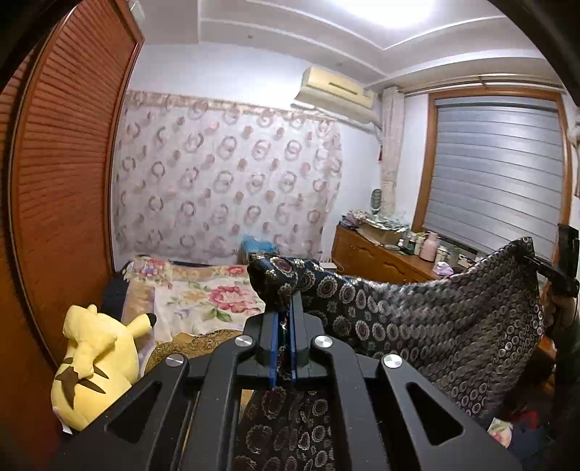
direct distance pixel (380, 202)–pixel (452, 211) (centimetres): 81.3
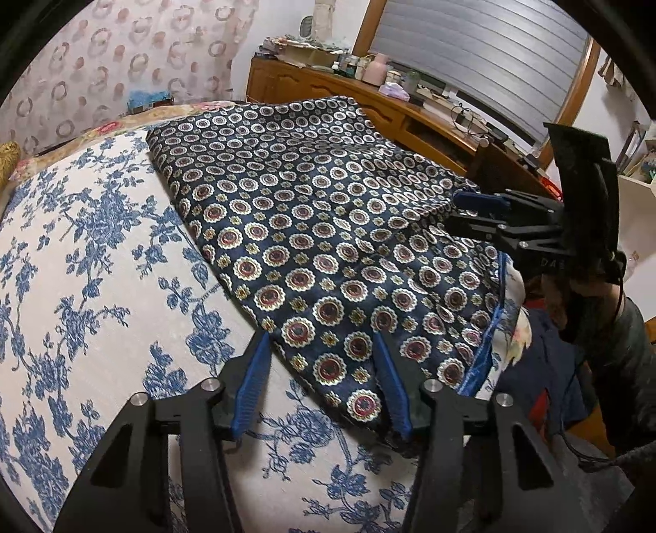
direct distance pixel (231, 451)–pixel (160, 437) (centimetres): 4.0
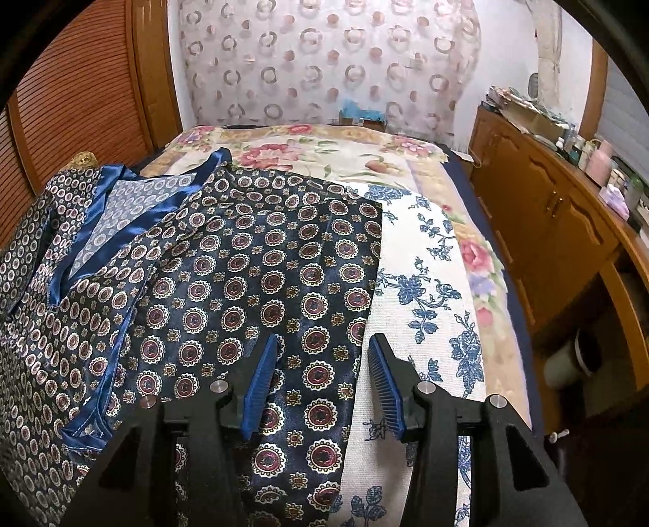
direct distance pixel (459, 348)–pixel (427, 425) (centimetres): 7.8
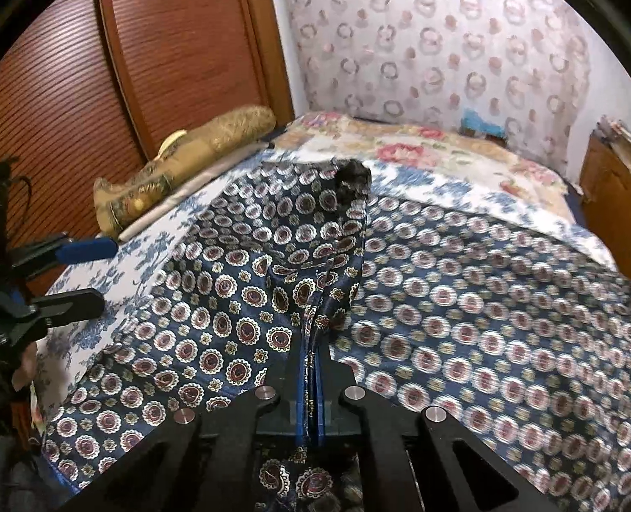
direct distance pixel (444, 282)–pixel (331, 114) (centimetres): 146.4
